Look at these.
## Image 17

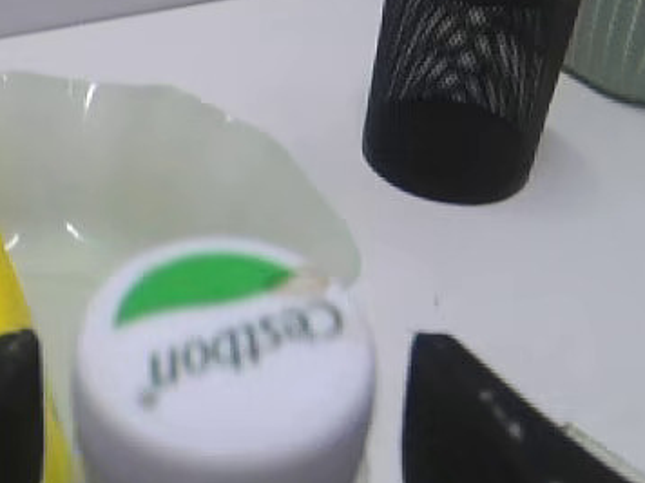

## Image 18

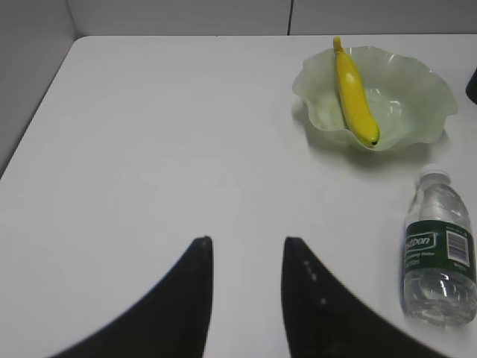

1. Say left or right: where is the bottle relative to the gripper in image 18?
right
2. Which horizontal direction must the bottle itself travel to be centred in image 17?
right
